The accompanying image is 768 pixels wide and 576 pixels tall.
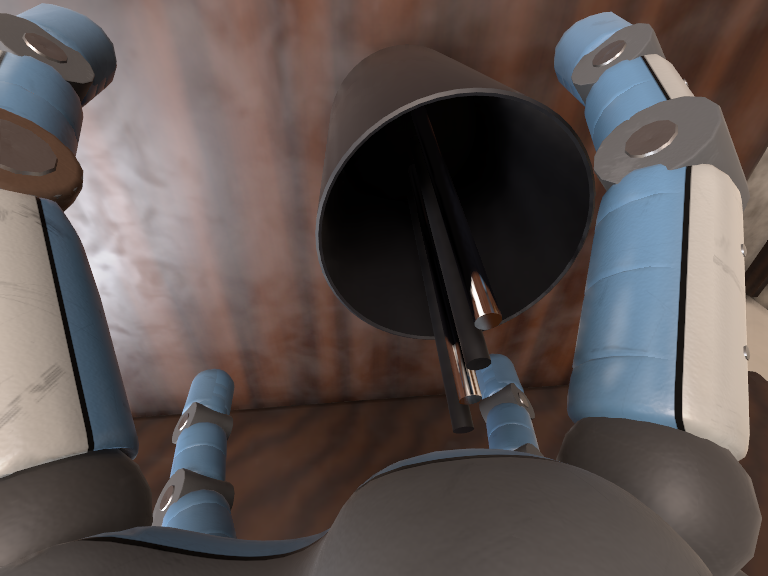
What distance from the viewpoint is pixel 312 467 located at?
352 millimetres

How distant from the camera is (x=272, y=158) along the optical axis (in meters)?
0.255

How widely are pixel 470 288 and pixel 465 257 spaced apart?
0.012 metres

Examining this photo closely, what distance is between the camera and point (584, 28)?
115 mm

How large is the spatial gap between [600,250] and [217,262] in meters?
0.282

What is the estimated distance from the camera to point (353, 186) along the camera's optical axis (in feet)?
0.831

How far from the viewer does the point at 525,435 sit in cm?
17.1

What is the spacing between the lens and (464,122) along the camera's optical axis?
0.801 ft

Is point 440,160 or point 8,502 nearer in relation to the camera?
point 8,502

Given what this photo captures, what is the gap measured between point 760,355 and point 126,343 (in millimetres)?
1920

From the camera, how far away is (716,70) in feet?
0.815

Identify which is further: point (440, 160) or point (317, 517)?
point (317, 517)

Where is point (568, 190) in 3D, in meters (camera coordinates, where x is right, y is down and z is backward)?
(0.071, -0.037, -0.150)

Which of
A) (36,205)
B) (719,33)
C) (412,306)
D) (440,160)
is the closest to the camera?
(36,205)

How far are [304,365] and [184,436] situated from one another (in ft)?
0.673

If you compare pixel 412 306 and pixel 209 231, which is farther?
pixel 209 231

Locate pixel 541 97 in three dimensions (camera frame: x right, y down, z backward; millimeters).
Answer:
(100, -121, -248)

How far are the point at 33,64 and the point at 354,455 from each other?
34.6 cm

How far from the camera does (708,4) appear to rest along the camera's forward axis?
0.226 m

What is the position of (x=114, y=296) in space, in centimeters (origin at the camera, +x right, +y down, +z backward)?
(-21.2, 0.7, -30.8)

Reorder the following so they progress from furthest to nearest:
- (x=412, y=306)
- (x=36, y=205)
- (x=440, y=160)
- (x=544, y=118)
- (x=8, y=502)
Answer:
(x=412, y=306) > (x=440, y=160) > (x=544, y=118) > (x=36, y=205) > (x=8, y=502)

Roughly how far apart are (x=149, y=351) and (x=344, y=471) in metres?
0.203

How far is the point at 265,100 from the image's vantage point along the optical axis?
0.234 m
